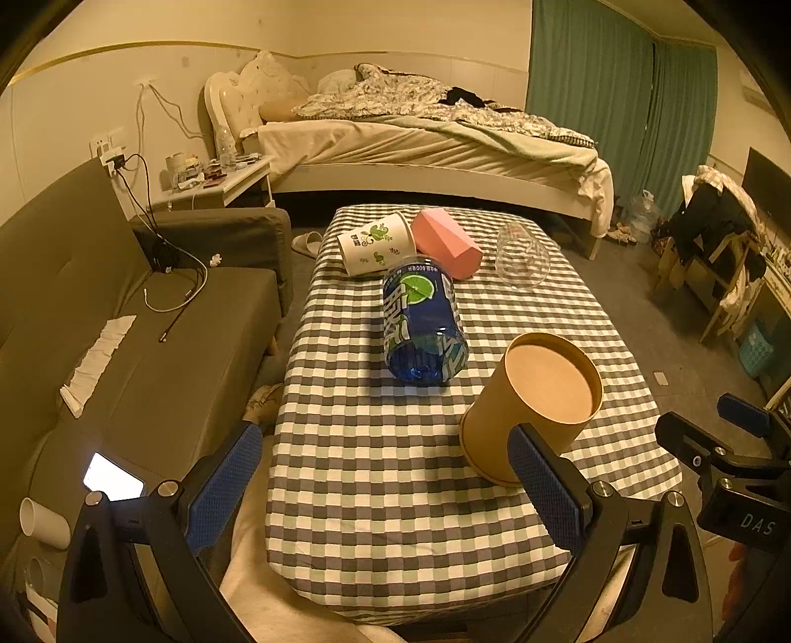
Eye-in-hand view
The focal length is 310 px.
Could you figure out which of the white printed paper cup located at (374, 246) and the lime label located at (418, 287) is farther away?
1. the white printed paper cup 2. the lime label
1
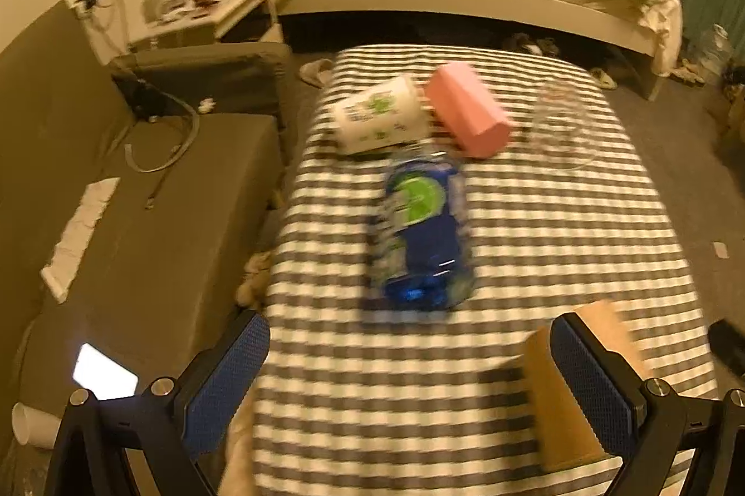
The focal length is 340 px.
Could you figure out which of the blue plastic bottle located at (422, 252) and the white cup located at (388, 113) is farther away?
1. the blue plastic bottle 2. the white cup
2
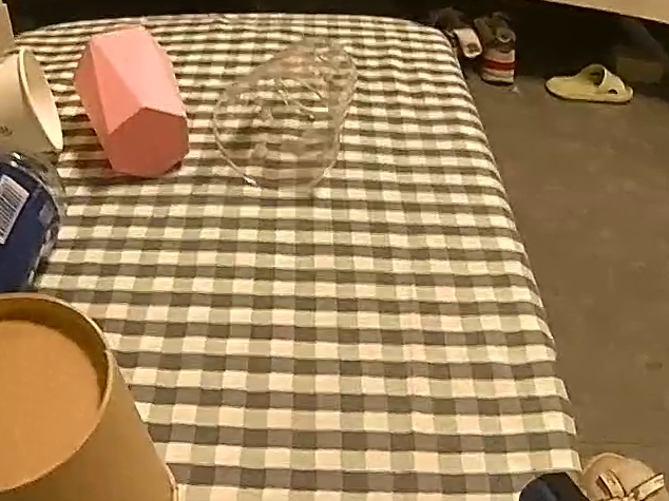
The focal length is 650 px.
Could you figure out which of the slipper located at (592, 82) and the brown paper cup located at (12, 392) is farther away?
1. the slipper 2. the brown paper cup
1
